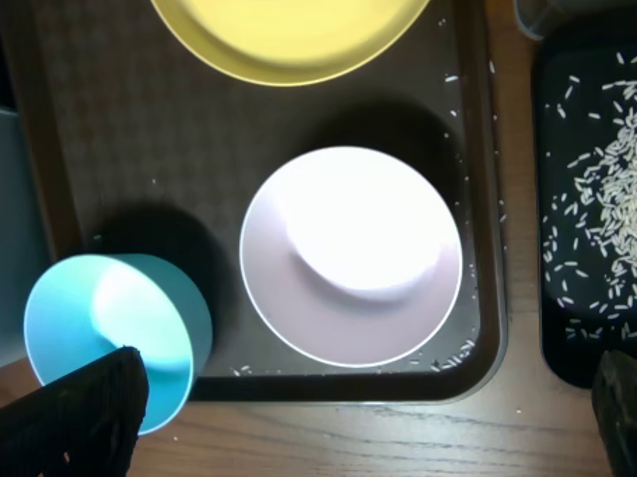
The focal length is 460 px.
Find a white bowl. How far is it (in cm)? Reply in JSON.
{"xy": [350, 244], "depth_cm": 28.1}
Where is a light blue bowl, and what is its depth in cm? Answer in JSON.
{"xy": [65, 339], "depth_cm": 30.8}
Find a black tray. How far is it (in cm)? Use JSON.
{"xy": [161, 139], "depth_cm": 29.7}
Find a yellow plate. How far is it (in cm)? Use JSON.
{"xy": [282, 28], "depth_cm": 26.8}
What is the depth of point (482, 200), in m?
0.264
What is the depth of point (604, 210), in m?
0.254
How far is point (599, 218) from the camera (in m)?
0.255
